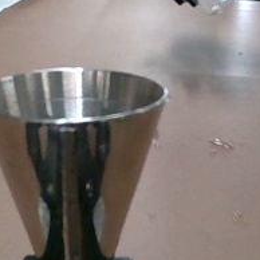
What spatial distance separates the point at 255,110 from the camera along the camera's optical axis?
67.2 cm

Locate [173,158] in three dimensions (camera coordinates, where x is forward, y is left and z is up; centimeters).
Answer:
(53.2, -4.4, -2.9)

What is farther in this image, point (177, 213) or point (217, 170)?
point (217, 170)

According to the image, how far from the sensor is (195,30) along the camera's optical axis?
1.103 metres

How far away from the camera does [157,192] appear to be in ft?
1.542

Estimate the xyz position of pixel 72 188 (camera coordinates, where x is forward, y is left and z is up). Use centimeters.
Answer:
(12.1, 1.3, -1.3)

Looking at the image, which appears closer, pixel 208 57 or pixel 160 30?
pixel 208 57

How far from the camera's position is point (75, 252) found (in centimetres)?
13.2

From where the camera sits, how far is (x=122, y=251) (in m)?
0.388

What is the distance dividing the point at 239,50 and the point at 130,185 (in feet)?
2.847

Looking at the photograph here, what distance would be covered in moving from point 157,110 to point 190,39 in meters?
0.923

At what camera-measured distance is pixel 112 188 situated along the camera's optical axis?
0.410 ft

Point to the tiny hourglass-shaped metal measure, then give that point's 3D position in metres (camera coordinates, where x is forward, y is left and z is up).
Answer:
[71, 170], at (0.118, 0.013, -0.009)

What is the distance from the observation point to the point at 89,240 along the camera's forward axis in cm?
13.1

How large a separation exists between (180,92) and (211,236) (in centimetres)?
34.3

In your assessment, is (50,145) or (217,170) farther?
(217,170)

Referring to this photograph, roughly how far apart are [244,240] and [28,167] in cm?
32.0

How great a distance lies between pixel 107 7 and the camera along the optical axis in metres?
1.295
